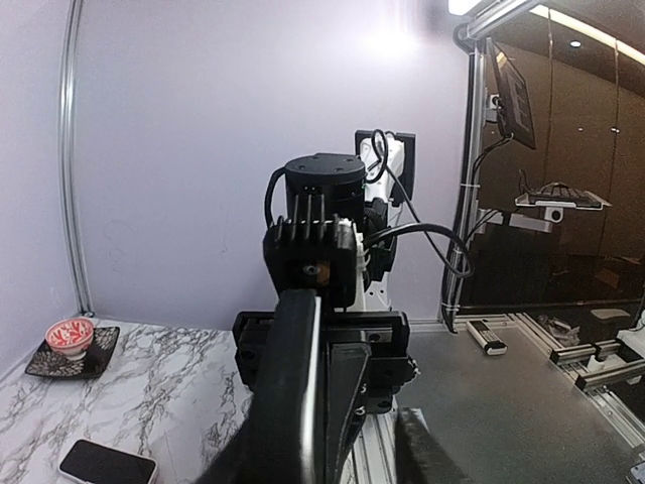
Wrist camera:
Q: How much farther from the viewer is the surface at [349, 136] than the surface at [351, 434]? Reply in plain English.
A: Just about 0.554 m.
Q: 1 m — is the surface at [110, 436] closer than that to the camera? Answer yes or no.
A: Yes.
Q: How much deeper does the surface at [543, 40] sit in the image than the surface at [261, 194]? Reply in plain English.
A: Close to 1.292 m.
